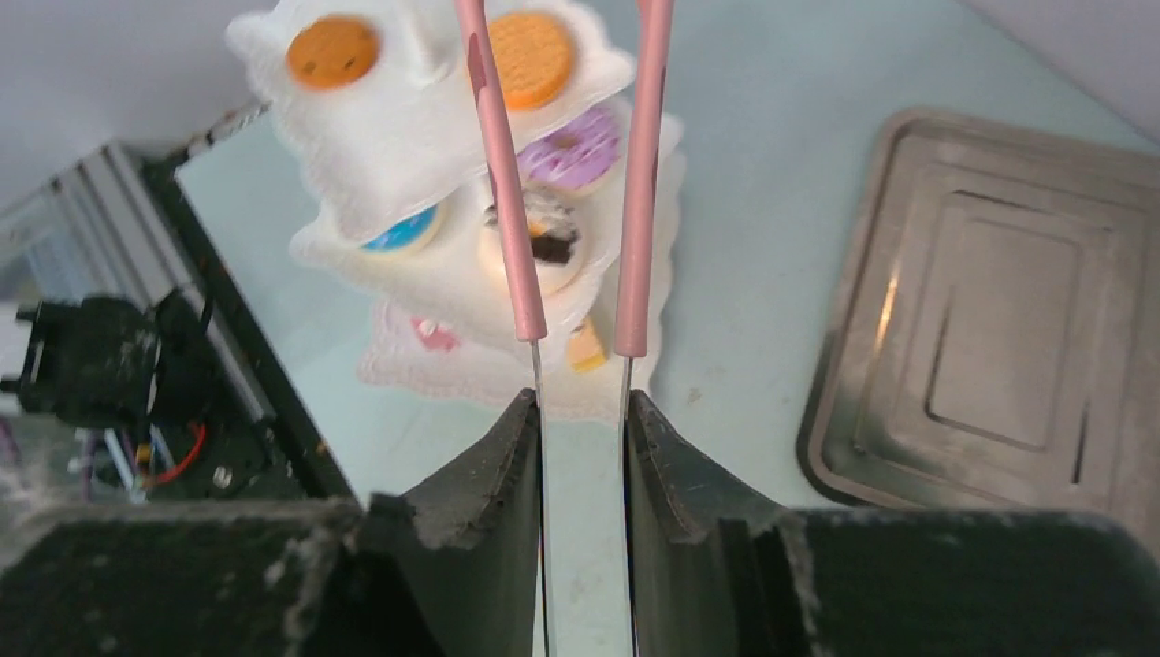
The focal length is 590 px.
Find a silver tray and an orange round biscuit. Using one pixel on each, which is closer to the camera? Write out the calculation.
Silver tray: pixel (984, 407), depth ≈ 44.2 cm
Orange round biscuit: pixel (331, 54), depth ≈ 27.8 cm
Compare the depths: 27.8 < 44.2
Closer to the camera: orange round biscuit
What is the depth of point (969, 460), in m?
0.432
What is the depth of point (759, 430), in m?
0.456
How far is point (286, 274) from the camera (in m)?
0.548
